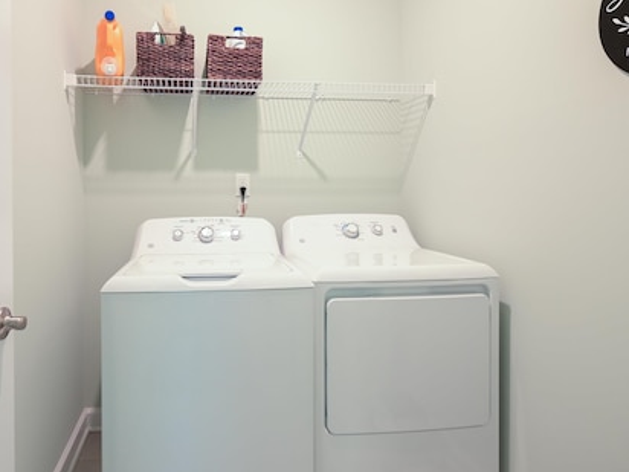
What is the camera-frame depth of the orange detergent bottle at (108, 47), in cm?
224.8
